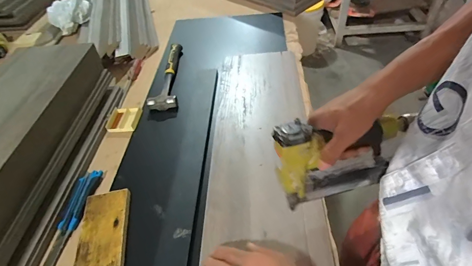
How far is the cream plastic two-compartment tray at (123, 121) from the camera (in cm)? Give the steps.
Opposite edges: (107, 120), (139, 119)
Actual size ≈ 7.6 cm
Size in the image = √((139 − 107)² + (120 − 119)²) = 32 px
Focal length ≈ 290 px
Depth = focal length × actual size ÷ size in the image = 290 × 7.6 ÷ 32 = 68.9 cm
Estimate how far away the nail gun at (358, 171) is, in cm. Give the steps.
Opposite edges: (278, 158), (418, 114)
Actual size ≈ 20.8 cm
Size in the image = √((418 − 278)² + (158 − 114)²) = 147 px
Depth = focal length × actual size ÷ size in the image = 290 × 20.8 ÷ 147 = 41.0 cm
